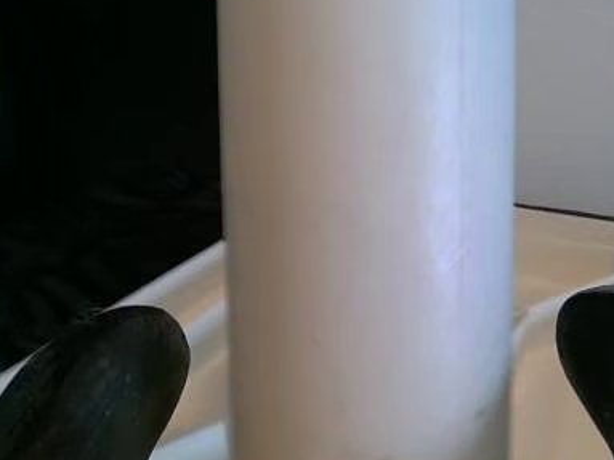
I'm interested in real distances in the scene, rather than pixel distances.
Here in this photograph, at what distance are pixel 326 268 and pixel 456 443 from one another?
27mm

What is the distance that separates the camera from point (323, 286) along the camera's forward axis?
79 mm

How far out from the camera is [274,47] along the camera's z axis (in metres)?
0.081

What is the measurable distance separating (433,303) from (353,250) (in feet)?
0.038

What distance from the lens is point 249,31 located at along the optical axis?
8.3 centimetres

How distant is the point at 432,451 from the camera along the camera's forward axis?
3.04 inches

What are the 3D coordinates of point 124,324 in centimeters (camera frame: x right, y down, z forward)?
(-2.5, 1.3, 8.8)

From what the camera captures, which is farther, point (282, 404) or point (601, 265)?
point (601, 265)

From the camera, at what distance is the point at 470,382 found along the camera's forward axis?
7.9cm

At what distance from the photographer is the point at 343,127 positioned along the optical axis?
0.078 m

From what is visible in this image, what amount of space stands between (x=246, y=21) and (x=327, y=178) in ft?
0.074

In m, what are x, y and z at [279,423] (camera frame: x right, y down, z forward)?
(-0.003, 0.024, 0.081)

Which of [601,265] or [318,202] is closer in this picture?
[318,202]

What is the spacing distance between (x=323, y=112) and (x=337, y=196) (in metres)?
0.010

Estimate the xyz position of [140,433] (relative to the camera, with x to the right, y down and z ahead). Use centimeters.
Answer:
(-2.1, 2.6, 8.2)

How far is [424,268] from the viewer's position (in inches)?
3.07

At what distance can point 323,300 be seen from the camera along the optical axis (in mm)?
79

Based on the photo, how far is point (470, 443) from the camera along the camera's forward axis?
0.260 feet

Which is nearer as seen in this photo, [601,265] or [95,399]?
[95,399]
